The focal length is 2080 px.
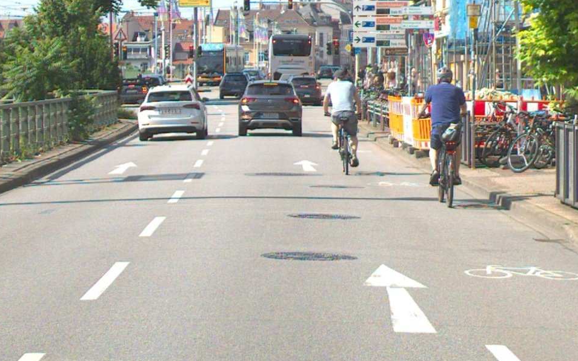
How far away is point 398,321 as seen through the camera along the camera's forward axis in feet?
44.6

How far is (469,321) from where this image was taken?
13.6 meters

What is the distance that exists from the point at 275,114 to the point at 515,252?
123 feet

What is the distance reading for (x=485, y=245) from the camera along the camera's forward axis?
20.3 metres

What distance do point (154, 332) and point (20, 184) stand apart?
18.9m

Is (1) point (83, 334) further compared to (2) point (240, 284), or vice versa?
(2) point (240, 284)

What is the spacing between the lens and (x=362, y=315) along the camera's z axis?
13929mm

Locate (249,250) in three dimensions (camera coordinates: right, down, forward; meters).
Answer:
(-0.36, 0.63, 18.89)

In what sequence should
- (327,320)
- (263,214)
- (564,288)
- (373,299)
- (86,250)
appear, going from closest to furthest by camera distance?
(327,320), (373,299), (564,288), (86,250), (263,214)

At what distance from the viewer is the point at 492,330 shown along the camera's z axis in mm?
13263

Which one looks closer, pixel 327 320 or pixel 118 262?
pixel 327 320

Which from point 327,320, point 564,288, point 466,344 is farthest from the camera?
point 564,288

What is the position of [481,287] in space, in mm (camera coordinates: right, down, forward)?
(1487, 821, 16045)

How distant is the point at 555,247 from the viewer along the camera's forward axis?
20353 mm

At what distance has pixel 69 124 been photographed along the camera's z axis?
45938 mm

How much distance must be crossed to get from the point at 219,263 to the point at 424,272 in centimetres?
173

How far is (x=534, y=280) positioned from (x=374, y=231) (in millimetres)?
4619

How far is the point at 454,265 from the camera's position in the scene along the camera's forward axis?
17834mm

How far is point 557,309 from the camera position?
14643 mm

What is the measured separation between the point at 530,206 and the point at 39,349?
14.6 metres

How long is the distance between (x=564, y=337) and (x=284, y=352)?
2045 mm

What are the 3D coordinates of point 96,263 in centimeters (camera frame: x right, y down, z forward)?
(-165, 71, 1784)

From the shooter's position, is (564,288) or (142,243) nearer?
(564,288)
